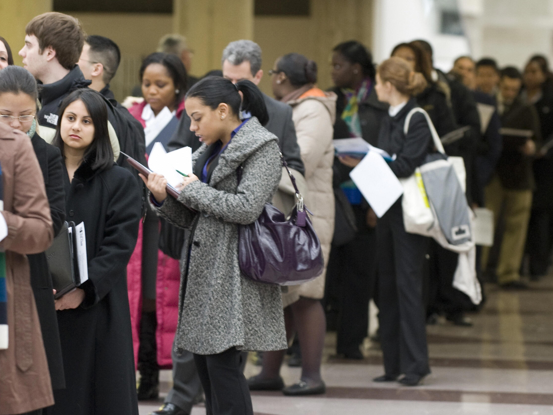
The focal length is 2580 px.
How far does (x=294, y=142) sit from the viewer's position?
1335 centimetres

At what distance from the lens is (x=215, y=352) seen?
9.50 metres

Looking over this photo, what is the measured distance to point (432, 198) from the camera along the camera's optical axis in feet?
48.3

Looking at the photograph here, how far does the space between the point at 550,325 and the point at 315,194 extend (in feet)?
20.8

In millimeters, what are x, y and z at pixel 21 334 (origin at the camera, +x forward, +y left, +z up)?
(6966, 689, -342)

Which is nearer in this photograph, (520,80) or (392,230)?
(392,230)

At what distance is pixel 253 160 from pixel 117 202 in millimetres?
669

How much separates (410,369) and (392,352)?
0.36 m

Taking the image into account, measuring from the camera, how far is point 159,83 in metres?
13.9

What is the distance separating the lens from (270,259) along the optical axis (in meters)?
9.66

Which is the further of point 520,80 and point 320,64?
point 320,64

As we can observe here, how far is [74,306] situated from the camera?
8994 mm

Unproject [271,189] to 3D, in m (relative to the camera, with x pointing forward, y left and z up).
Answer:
(9.75, 0.02, 0.07)

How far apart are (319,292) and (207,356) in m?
4.38

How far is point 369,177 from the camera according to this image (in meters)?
14.6

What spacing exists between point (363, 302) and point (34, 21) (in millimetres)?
6960

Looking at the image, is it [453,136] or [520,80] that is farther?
[520,80]

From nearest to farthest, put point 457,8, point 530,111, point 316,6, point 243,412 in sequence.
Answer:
point 243,412 < point 530,111 < point 316,6 < point 457,8

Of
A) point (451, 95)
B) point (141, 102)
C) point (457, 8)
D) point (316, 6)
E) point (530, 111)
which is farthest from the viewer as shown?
point (457, 8)

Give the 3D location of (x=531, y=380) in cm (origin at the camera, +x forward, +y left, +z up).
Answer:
(1579, -156, -106)

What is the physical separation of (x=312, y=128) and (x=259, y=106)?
3258 mm

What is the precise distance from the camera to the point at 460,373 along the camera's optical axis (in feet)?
52.8

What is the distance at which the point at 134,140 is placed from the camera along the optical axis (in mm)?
11302
